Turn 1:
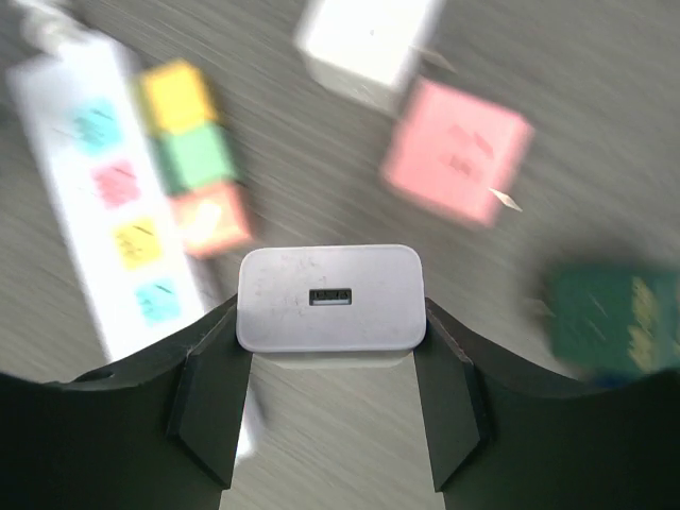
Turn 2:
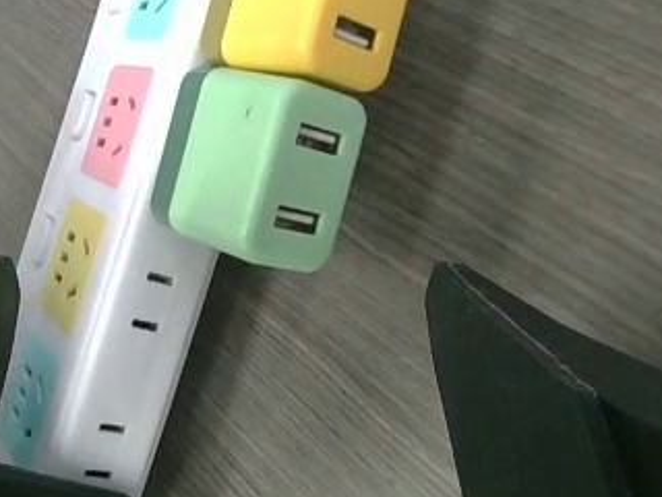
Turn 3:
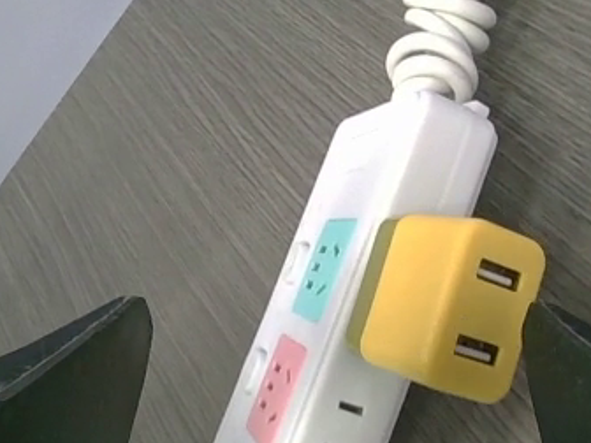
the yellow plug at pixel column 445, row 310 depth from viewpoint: 15.6 cm
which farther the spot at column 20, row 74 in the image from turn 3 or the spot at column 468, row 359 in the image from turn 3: The spot at column 20, row 74 in the image from turn 3
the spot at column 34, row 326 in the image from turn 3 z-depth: 39.9 cm
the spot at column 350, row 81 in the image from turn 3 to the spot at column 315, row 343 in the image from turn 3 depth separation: 10.8 cm
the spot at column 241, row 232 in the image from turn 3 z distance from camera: 32.1 cm
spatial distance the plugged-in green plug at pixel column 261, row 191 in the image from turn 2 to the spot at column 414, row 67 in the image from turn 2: 8.1 cm
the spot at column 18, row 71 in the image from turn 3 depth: 48.9 cm
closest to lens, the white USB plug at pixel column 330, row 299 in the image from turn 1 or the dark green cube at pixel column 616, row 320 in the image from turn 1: The white USB plug
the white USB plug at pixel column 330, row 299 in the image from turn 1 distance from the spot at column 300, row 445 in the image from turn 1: 21.9 cm
